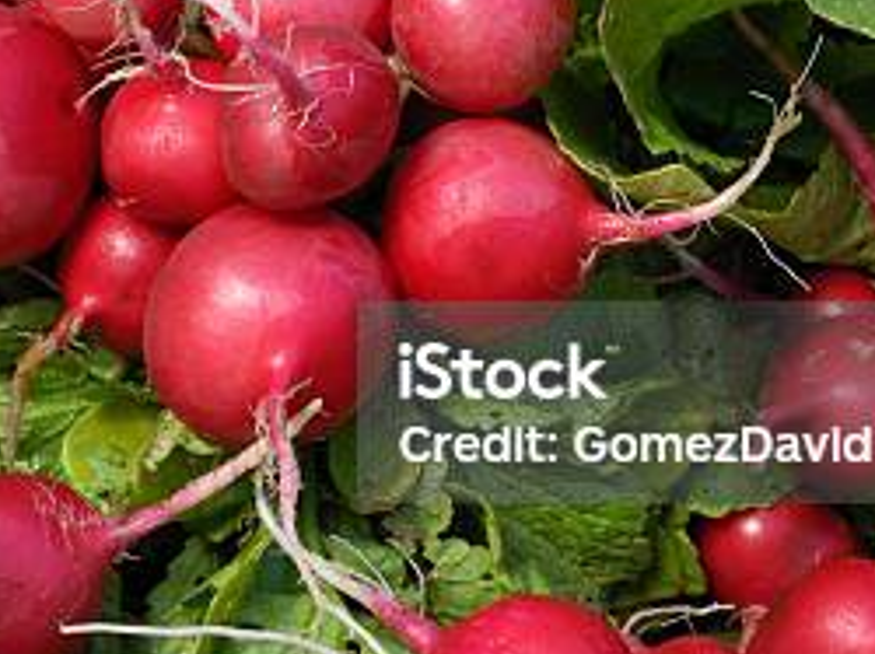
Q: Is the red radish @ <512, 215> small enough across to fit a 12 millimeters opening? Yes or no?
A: No.
